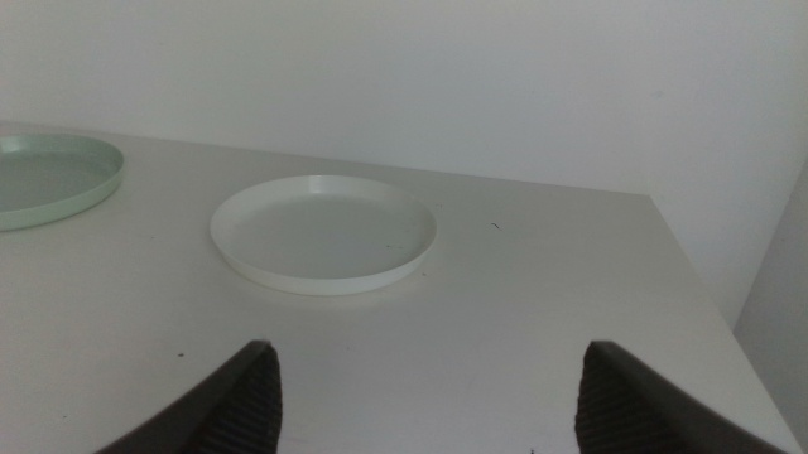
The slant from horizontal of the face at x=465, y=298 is 0°.
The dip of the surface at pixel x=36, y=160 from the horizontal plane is 3°.
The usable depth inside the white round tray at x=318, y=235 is 1.4 centimeters.
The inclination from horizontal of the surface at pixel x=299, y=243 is 1°.
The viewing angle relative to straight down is 62°.
